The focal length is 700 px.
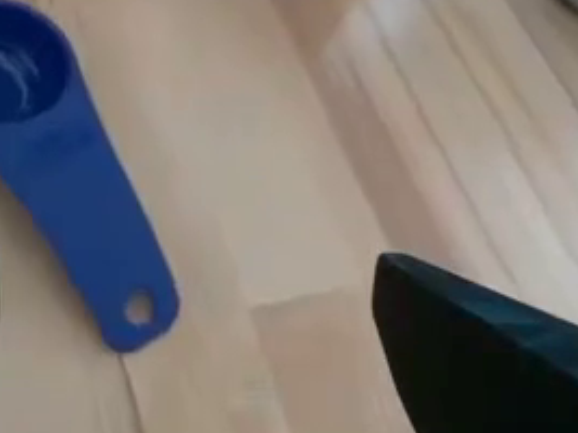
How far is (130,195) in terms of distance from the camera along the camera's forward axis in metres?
0.223

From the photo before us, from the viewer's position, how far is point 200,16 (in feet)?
0.977

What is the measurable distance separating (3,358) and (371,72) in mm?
208

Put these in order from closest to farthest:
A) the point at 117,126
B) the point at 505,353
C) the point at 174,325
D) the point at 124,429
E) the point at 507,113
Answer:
1. the point at 505,353
2. the point at 124,429
3. the point at 174,325
4. the point at 117,126
5. the point at 507,113

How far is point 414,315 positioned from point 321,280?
0.165m

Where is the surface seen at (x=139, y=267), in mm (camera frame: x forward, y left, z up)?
(220, 47, -16)

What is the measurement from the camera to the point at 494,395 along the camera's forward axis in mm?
87

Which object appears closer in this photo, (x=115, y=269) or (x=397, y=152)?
(x=115, y=269)

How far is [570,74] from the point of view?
0.395 meters

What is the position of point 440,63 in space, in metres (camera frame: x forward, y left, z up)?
(0.353, -0.070, 0.074)

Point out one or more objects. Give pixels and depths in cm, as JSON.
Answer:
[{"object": "small dark blue cup", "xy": [11, 89], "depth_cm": 22.9}]

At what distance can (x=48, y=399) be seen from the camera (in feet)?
0.660

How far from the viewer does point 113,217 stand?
0.716ft

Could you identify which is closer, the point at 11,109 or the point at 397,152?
the point at 11,109

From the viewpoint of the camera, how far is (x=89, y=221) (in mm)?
214

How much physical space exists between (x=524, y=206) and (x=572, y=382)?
0.269 meters

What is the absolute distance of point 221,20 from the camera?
0.991 ft
